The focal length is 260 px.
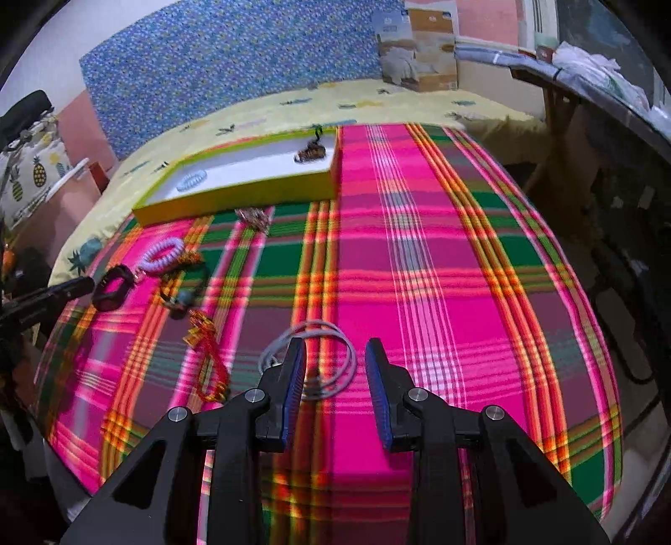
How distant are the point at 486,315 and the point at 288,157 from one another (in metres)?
0.32

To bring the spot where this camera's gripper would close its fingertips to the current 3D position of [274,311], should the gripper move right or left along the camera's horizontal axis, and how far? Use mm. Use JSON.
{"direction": "left", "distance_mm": 42}

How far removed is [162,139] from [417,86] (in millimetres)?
1372

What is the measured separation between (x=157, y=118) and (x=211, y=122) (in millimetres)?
421

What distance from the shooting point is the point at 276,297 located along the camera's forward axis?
181 millimetres

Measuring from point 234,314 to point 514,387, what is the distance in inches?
7.52

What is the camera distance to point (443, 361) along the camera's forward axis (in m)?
0.14

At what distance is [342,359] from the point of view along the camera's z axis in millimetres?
143

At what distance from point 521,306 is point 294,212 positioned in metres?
0.21

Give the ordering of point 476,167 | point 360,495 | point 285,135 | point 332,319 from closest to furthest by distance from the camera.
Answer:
point 360,495 → point 332,319 → point 476,167 → point 285,135

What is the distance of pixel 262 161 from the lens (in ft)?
1.13

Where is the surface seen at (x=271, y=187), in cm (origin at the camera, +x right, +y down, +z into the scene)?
(-6.2, -9.4, 24.2)

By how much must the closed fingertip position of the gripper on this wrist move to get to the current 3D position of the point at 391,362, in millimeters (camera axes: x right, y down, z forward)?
(32, 10, 10)

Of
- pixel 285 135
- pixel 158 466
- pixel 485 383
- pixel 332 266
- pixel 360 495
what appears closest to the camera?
pixel 158 466

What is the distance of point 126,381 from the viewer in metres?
0.14

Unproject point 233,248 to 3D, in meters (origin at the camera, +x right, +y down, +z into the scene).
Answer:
(-0.091, -0.030, 0.222)

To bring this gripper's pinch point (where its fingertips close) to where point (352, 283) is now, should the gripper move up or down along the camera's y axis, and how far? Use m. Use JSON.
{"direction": "up", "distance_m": 0.035}

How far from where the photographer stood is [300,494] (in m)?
0.09

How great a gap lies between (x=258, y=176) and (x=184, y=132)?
1.11m

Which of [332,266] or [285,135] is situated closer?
[332,266]

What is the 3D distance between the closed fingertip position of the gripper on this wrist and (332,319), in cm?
3.6

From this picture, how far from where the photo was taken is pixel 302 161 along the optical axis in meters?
0.32

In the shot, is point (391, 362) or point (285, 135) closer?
point (391, 362)

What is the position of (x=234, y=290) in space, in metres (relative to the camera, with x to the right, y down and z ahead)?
(-0.077, 0.007, 0.190)

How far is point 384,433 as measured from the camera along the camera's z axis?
0.07 meters

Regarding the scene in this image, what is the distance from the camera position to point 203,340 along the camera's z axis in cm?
15.9

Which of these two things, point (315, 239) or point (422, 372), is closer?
point (422, 372)
